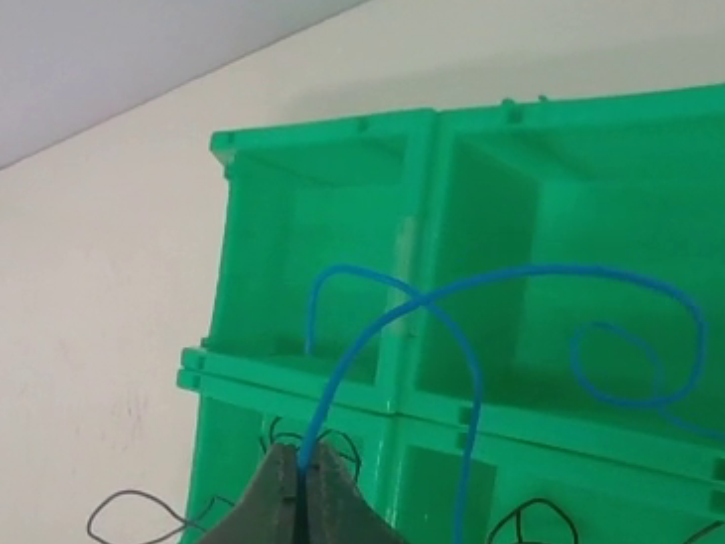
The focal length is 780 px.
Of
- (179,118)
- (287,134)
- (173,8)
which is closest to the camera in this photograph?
(287,134)

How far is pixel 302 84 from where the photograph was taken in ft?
1.564

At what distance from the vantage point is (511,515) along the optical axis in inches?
13.47

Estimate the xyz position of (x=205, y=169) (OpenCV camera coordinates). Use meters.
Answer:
(-0.105, -0.067, 0.523)

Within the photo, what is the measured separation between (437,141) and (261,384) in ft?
0.427

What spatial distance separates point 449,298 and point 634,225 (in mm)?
87

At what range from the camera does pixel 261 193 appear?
0.443m

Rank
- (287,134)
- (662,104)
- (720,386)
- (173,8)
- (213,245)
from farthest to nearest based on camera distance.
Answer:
(213,245), (173,8), (287,134), (720,386), (662,104)

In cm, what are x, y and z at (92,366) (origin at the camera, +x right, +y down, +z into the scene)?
(-20.7, 7.2, 57.7)

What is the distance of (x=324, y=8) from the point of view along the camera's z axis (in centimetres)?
46.1

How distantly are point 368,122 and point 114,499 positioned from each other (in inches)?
14.08

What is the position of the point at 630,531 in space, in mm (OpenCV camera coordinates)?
(109, 106, 312)

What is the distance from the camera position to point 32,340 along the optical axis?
2.096ft

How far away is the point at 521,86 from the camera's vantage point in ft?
1.259

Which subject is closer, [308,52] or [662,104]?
[662,104]

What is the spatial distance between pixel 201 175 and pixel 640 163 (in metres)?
0.304

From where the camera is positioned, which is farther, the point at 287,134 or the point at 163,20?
the point at 163,20

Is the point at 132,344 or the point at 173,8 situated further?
the point at 132,344

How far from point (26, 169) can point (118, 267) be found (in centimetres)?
18.1

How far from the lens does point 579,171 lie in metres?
0.334

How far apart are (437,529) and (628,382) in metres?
0.100

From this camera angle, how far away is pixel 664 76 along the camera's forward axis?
1.122 ft

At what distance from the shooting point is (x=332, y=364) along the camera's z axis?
1.205 ft
